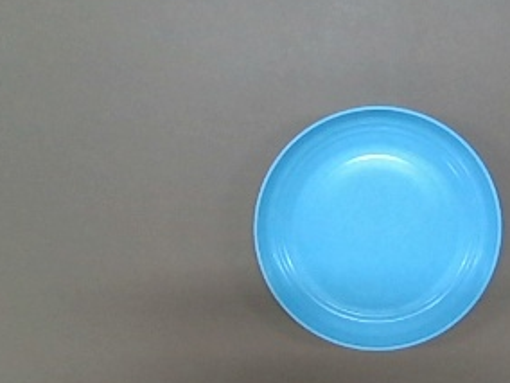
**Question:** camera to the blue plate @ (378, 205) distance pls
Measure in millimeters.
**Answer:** 571 millimeters

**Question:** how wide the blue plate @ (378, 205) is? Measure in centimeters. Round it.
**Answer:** 20 centimeters

